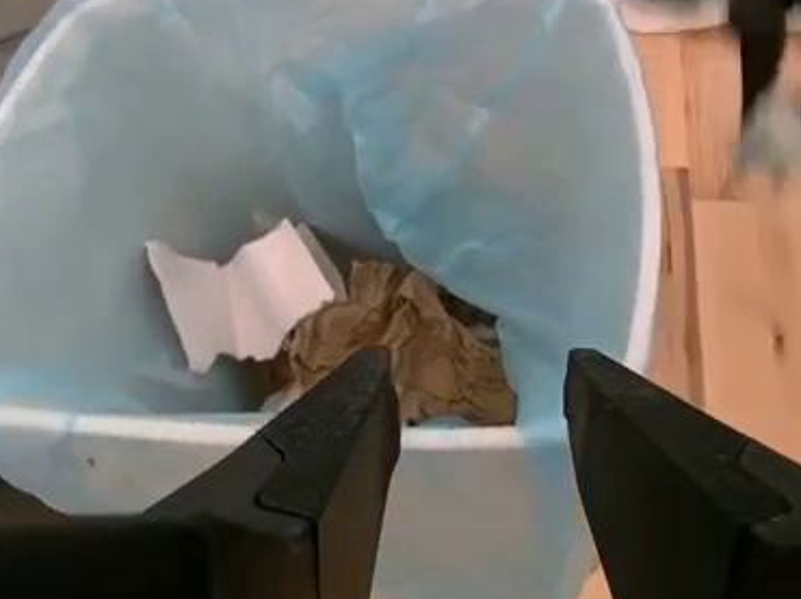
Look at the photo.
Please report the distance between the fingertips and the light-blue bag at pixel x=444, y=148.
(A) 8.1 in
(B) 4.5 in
(A) 8.1 in
